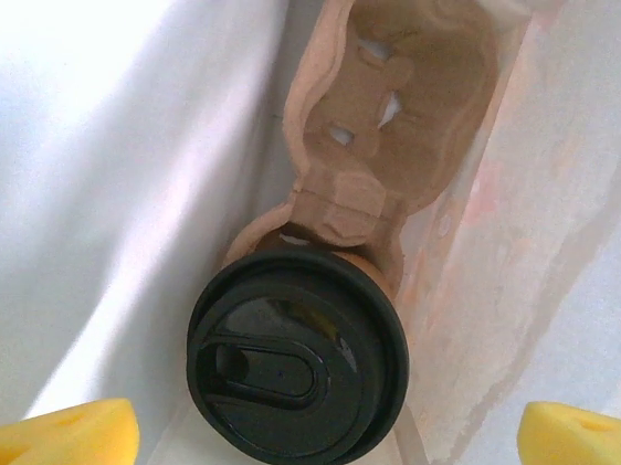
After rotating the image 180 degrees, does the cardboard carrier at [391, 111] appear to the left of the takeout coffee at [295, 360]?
Yes
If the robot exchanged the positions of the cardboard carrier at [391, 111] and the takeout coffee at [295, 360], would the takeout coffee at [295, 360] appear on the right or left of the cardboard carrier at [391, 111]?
Right
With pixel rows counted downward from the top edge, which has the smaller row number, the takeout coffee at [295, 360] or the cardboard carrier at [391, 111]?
The cardboard carrier
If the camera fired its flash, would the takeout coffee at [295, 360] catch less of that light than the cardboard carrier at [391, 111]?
No
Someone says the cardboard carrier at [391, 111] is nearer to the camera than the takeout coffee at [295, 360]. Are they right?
No
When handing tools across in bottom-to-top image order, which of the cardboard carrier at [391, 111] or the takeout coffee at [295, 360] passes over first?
The takeout coffee
